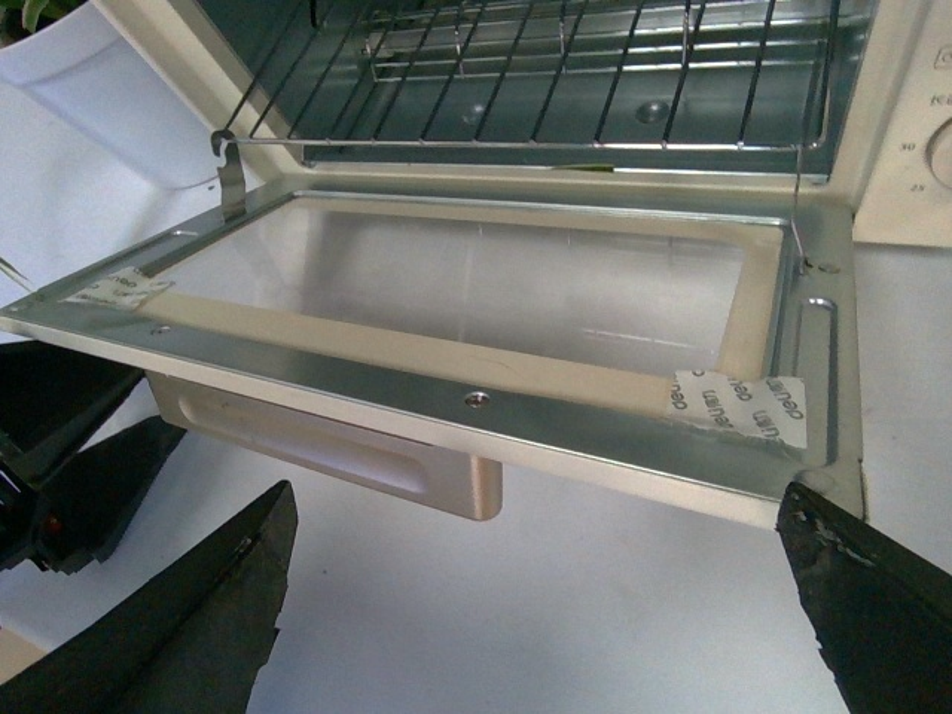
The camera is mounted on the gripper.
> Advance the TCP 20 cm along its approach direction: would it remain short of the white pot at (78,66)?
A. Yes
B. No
A
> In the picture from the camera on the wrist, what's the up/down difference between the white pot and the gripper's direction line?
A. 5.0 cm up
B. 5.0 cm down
A
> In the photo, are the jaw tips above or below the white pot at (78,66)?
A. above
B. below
B
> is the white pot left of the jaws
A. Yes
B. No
A
